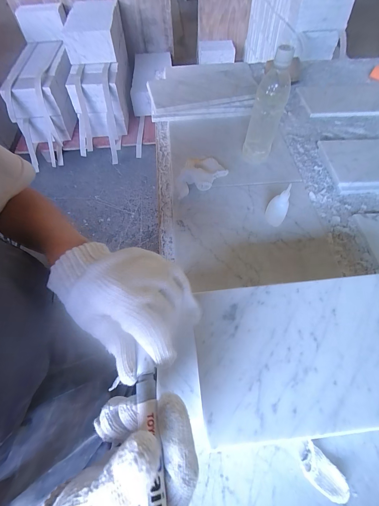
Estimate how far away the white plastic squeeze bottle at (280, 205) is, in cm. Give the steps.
Edges: (290, 183), (272, 226)
Physical size: about 9.1 cm
Apparent size = sqrt((290 - 272)^2 + (226 - 183)^2) = 47 px
Focal length: about 210 px
Depth = focal length * physical size / apparent size = 210 * 9.1 / 47 = 40.7 cm
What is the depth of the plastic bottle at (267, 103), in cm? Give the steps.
Edges: (286, 45), (253, 163)
Physical size: about 26.0 cm
Apparent size = sqrt((286 - 253)^2 + (163 - 45)^2) = 123 px
Depth = focal length * physical size / apparent size = 210 * 26.0 / 123 = 44.4 cm
